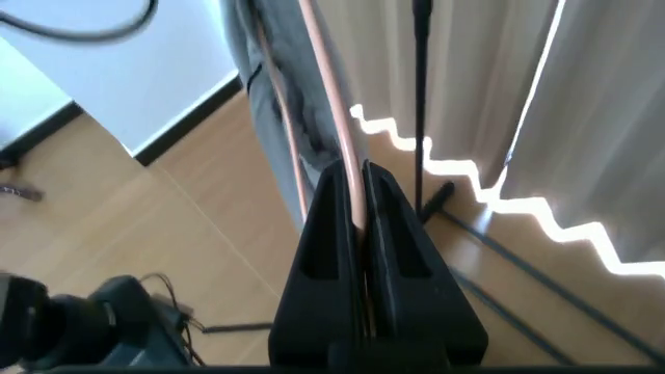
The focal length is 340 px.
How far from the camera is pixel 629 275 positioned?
3.087 feet

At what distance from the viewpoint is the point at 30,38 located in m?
1.232

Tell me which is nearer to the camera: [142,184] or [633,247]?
[633,247]

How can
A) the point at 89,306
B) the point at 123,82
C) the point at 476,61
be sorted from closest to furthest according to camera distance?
the point at 89,306 → the point at 476,61 → the point at 123,82

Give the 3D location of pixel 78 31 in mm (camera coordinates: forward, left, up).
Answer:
(1305, 996, 621)

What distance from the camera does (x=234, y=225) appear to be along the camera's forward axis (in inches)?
53.68

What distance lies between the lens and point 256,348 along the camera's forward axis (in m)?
1.117

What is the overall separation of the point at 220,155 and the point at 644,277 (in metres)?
1.575

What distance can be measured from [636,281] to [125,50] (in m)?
2.012

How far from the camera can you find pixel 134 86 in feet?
5.127

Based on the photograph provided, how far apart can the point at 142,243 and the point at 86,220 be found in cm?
40.3

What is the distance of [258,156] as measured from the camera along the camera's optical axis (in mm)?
1507

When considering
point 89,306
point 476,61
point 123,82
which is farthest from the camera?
point 123,82

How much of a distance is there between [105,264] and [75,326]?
1266mm

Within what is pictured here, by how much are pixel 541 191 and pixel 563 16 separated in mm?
555

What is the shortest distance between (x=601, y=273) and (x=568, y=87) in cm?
59.2

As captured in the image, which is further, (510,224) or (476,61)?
(510,224)

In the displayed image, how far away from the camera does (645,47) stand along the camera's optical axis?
575 millimetres

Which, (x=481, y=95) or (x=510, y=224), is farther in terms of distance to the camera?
(x=510, y=224)

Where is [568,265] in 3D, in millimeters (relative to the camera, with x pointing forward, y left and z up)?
(989, -701, -224)

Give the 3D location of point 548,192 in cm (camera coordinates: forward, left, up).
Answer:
(99.8, -64.4, -0.9)

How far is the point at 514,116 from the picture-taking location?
2.814 ft

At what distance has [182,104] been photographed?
5.828ft
